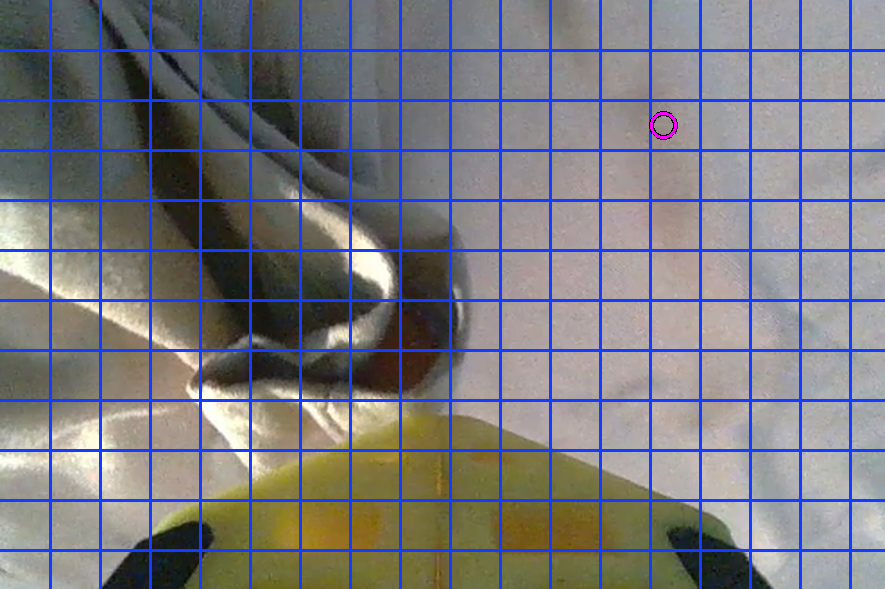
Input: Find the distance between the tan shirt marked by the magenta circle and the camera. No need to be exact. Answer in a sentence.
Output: Seen from the camera, the tan shirt marked by the magenta circle lies at a depth of 12 centimeters.
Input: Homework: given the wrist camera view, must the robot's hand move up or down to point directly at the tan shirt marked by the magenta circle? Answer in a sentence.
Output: For the fingers to point right at the tan shirt marked by the magenta circle, the wrist-cam view says move up.
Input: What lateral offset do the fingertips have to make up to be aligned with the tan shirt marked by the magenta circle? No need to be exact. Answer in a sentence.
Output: Relative to the jaws, the side-to-side position of the tan shirt marked by the magenta circle is 4 centimeters right.
